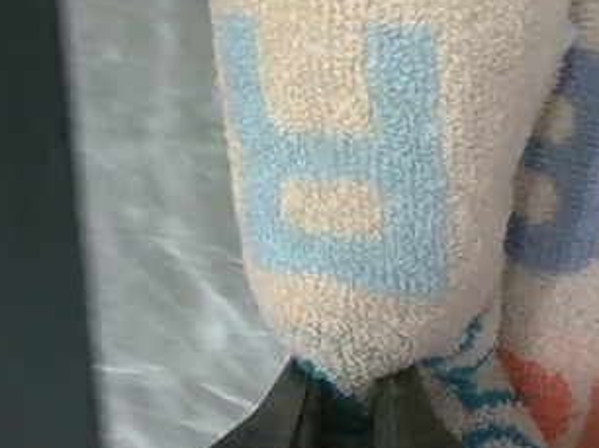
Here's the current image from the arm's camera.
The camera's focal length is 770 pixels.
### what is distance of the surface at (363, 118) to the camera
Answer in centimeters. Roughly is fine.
Approximately 11 centimeters.

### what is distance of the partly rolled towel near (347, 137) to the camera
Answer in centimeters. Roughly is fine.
Approximately 11 centimeters.

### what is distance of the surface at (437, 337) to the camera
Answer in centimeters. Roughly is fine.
Approximately 12 centimeters.

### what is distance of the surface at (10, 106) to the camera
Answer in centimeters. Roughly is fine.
Approximately 23 centimeters.

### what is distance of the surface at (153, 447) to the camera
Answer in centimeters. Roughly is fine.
Approximately 24 centimeters.

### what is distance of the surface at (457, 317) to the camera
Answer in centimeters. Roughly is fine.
Approximately 12 centimeters.

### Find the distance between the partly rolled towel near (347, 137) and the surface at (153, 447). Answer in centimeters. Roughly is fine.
Approximately 16 centimeters.

